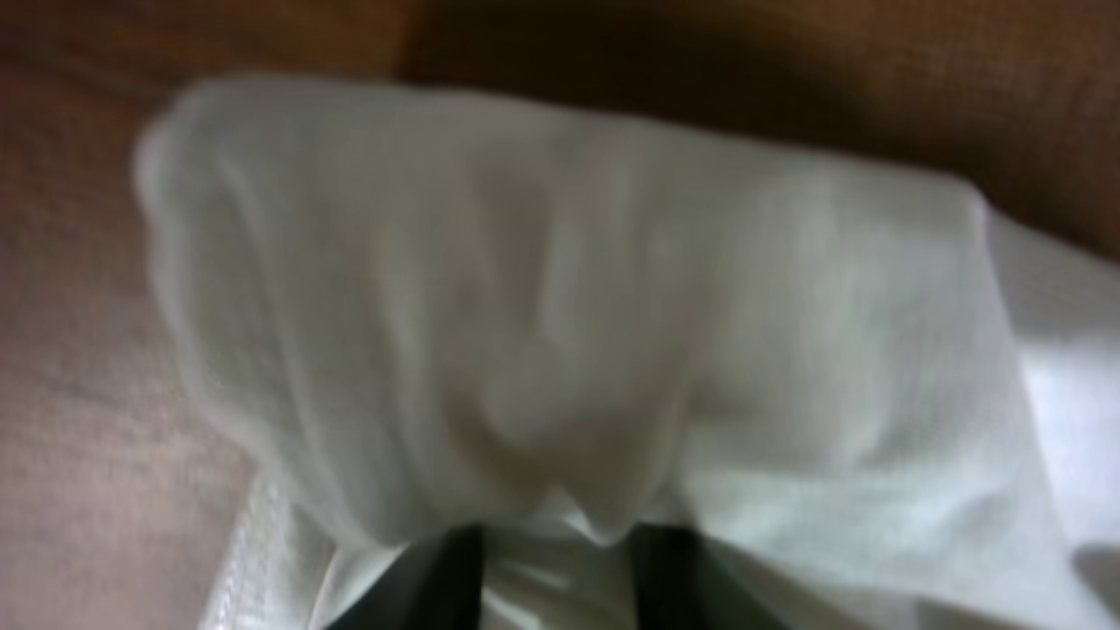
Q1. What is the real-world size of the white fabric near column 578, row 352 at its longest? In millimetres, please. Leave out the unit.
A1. 139

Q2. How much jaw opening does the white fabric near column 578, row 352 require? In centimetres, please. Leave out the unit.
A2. 6.3

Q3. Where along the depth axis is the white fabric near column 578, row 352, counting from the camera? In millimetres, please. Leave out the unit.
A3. 83

